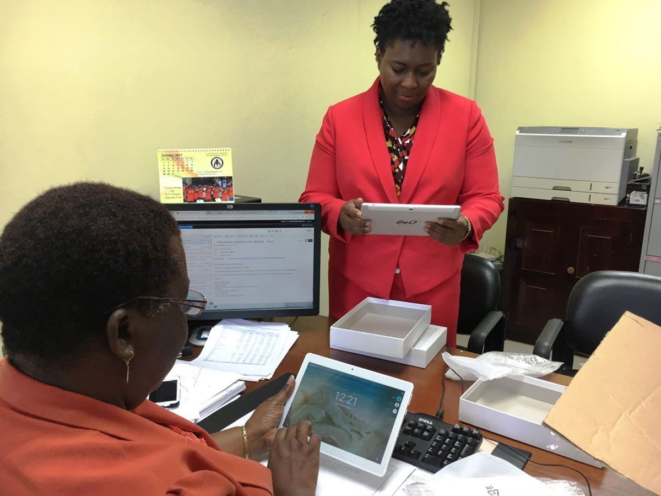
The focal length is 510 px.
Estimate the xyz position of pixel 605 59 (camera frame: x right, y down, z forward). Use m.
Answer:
(1.68, -1.15, 3.14)

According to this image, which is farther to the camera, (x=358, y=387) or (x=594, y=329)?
(x=594, y=329)

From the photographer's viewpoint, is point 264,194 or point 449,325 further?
point 264,194

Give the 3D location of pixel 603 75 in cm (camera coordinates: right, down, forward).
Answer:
(168, -106, 316)

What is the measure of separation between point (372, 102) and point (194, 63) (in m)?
0.88

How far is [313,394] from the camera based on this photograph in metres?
1.04

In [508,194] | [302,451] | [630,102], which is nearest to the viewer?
[302,451]

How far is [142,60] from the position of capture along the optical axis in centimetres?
190

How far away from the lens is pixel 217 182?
148 cm

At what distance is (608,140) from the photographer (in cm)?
271

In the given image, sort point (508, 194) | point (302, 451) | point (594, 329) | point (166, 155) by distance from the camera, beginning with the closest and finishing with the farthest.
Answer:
point (302, 451), point (166, 155), point (594, 329), point (508, 194)

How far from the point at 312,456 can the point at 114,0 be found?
167cm

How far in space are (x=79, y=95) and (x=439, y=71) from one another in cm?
231

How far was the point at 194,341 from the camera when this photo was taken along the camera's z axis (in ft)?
4.76

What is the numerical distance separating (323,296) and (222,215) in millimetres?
1396

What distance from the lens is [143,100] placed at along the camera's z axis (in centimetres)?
194

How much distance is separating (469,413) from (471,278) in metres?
0.93

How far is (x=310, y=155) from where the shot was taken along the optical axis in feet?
8.69

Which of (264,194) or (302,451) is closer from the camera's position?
(302,451)

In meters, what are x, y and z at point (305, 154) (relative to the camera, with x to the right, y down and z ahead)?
(-0.13, -0.48, 2.62)

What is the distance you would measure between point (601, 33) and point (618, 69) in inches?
9.5

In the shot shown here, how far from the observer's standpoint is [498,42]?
3.52 m

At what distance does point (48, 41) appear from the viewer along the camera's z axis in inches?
65.2
